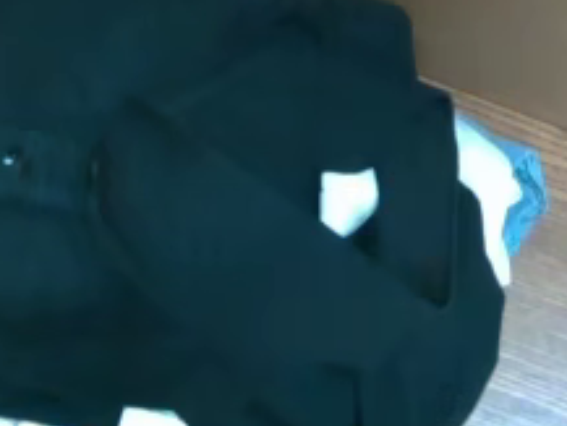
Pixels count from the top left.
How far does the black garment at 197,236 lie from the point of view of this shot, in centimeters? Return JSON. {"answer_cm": 32.6}
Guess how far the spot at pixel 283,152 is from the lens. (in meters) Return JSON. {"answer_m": 0.385}
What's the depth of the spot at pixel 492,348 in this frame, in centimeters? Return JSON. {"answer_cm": 36.9}
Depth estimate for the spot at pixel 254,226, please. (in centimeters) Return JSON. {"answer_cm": 33.1}
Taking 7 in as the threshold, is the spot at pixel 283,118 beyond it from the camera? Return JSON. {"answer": true}
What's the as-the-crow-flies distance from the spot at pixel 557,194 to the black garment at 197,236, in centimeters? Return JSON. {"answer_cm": 25.6}
